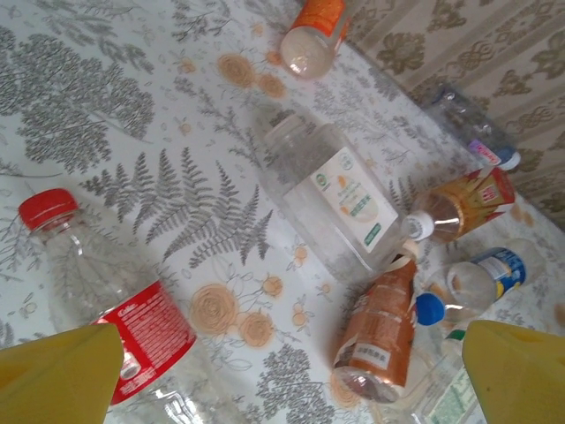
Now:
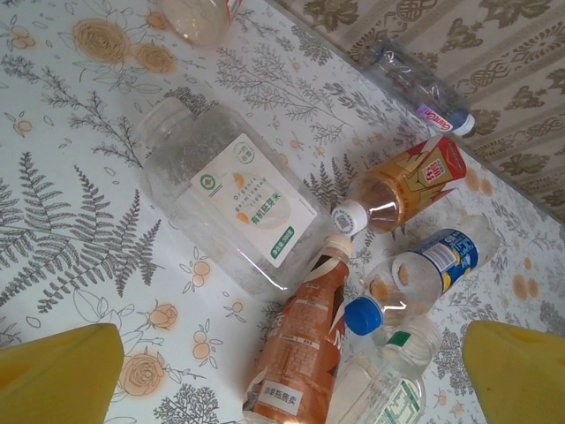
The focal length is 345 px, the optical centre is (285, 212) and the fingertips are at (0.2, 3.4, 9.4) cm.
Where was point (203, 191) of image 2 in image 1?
[318, 186]
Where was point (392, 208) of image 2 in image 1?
[451, 223]
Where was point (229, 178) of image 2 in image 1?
[335, 179]
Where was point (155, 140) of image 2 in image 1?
[279, 147]
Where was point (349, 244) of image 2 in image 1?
[416, 247]
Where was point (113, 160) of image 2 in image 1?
[241, 159]
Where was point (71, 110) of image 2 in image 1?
[215, 120]
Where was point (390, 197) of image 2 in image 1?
[452, 211]
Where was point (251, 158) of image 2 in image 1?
[350, 166]
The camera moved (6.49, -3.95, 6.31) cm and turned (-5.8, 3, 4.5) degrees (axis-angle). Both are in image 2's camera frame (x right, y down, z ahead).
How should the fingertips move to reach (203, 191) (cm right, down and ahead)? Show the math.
In image 1: (318, 186)
Lens distortion: small
Corrected for the turn = (318, 186) rotated by (5.8, -3, -4.5) degrees = (297, 149)
Disparity in x = 297 - 203 = 94 px
Pixels from centre = 297 - 285 = 12 px
Depth = (focal length * move right - pixels from centre * move ahead) / disparity = (345 * 6.49 - 12 * 6.31) / 94 = (2239.05 - 75.72) / 94 = 2163.33 / 94 = 23.0 cm
Right of the camera = (x - centre x) * depth / focal length = (203 - 285) * 23.0 / 345 = -5.5 cm
Down from the camera = (y - centre y) * depth / focal length = (191 - 212) * 23.0 / 345 = -1.4 cm
Offset = (right, down, depth) - fingertips = (-5.5, -1.4, 23.0) - (0.2, 3.4, 9.4) = (-5.7, -4.8, 13.6) cm
Between the fingers? no
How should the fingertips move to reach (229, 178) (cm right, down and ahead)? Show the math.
In image 1: (335, 179)
Lens distortion: small
Corrected for the turn = (335, 179) rotated by (5.8, -3, -4.5) degrees = (313, 140)
Disparity in x = 313 - 229 = 84 px
Pixels from centre = 313 - 285 = 28 px
Depth = (focal length * move right - pixels from centre * move ahead) / disparity = (345 * 6.49 - 28 * 6.31) / 84 = (2239.05 - 176.68) / 84 = 2062.37 / 84 = 24.6 cm
Right of the camera = (x - centre x) * depth / focal length = (229 - 285) * 24.6 / 345 = -4.0 cm
Down from the camera = (y - centre y) * depth / focal length = (178 - 212) * 24.6 / 345 = -2.4 cm
Offset = (right, down, depth) - fingertips = (-4.0, -2.4, 24.6) - (0.2, 3.4, 9.4) = (-4.2, -5.8, 15.2) cm
Between the fingers? no
